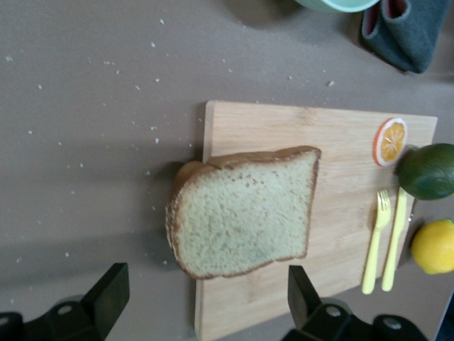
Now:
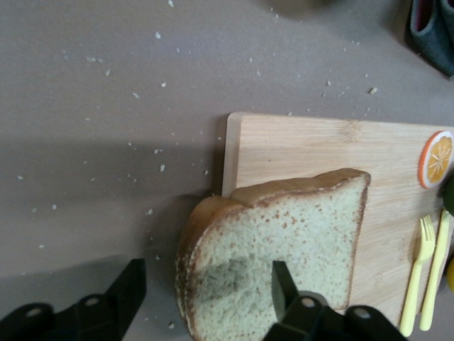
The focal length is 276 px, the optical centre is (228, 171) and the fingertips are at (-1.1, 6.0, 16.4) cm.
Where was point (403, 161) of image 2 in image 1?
[357, 142]
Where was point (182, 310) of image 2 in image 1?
[170, 242]
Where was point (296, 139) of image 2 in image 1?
[259, 121]
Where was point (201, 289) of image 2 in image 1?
[183, 226]
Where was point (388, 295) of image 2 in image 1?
[349, 256]
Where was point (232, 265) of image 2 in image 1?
[207, 211]
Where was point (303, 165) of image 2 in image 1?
[266, 141]
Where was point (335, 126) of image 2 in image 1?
[293, 111]
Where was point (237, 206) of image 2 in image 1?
[209, 167]
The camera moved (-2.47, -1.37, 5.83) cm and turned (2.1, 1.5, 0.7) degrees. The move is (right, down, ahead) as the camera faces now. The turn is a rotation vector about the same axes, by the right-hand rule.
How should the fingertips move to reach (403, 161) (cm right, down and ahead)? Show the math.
Match in image 1: (357, 142)
Lens distortion: small
Corrected for the turn = (357, 142) rotated by (-2.1, -1.5, -0.7) degrees = (348, 151)
Disparity in x = 348 - 403 = -55 px
Pixels from centre = 348 - 228 = 120 px
Depth = (focal length * move right - pixels from centre * move ahead) / disparity = (276 * (-2.47) - 120 * 5.83) / (-55) = (-681.72 - 699.6) / (-55) = -1381.32 / (-55) = 25.1 cm
Right of the camera: about 16.1 cm
Down from the camera: about -0.9 cm
From the fingertips = (right, down, depth) - fingertips = (16.1, -0.9, 25.1) - (-1.1, 6.0, 16.4) = (17.2, -6.9, 8.7) cm
Between the fingers? no
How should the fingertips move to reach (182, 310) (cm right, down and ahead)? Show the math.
Match in image 1: (170, 242)
Lens distortion: small
Corrected for the turn = (170, 242) rotated by (-2.1, -1.5, -0.7) degrees = (163, 254)
Disparity in y = 254 - 310 = -56 px
Pixels from centre = 254 - 171 = 83 px
Depth = (focal length * move down - pixels from centre * move ahead) / disparity = (276 * (-1.37) - 83 * 5.83) / (-56) = (-378.12 - 483.89) / (-56) = -862.01 / (-56) = 15.4 cm
Right of the camera = (x - centre x) * depth / focal length = (182 - 228) * 15.4 / 276 = -2.6 cm
Down from the camera = (y - centre y) * depth / focal length = (310 - 171) * 15.4 / 276 = 7.8 cm
From the fingertips = (right, down, depth) - fingertips = (-2.6, 7.8, 15.4) - (-1.1, 6.0, 16.4) = (-1.5, 1.8, -1.0) cm
Between the fingers? maybe
